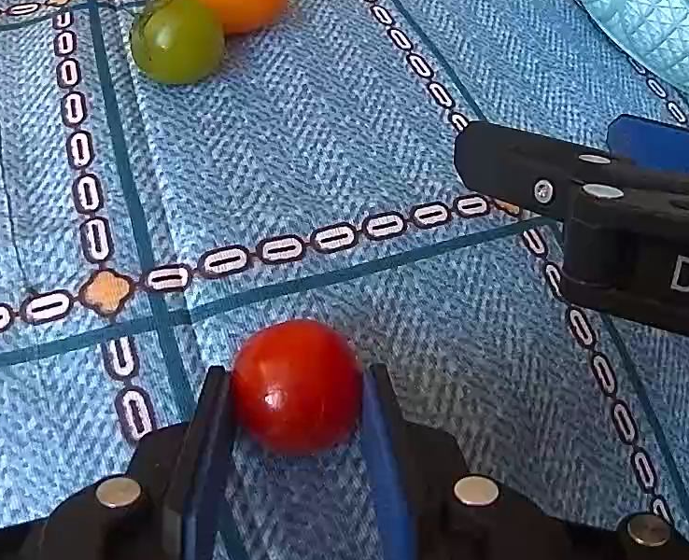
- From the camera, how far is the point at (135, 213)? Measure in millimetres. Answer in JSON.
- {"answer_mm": 146}
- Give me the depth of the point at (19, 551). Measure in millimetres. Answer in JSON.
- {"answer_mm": 68}
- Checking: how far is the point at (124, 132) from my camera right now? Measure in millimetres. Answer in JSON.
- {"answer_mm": 157}
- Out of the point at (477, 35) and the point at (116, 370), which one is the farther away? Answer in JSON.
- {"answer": "point at (477, 35)"}
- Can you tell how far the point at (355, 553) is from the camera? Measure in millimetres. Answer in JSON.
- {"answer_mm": 115}
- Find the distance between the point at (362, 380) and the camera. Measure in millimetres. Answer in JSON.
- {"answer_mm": 121}
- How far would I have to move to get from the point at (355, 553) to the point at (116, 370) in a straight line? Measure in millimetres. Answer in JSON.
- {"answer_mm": 68}
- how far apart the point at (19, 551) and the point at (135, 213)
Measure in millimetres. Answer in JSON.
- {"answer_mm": 98}
